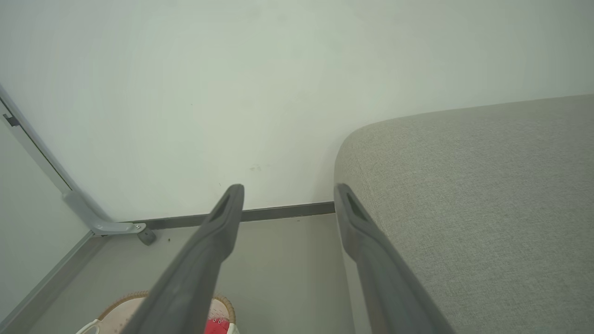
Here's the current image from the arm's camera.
1. What's the depth of the basket @ (x=116, y=311) in this frame?
The depth is 45.5 cm.
2. What's the depth of the surface at (x=491, y=262) in this frame?
The depth is 20.4 cm.
3. What's the depth of the surface at (x=509, y=115) in this frame?
The depth is 38.5 cm.
